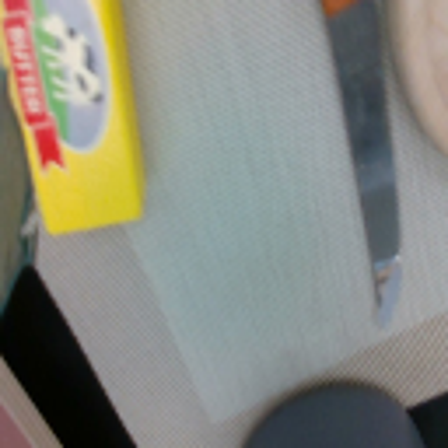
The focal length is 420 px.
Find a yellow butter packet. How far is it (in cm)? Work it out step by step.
Location: (71, 96)
Edges: (23, 118), (130, 103)
Span in pixels = √((130 - 23)² + (118 - 103)²) = 108 px
Actual span ≈ 3.6 cm
Depth = focal length · actual span / span in pixels = 420 · 3.6 / 108 = 14.0 cm
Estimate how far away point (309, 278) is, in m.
0.18
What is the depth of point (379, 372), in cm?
20.5
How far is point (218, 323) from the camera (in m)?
0.19
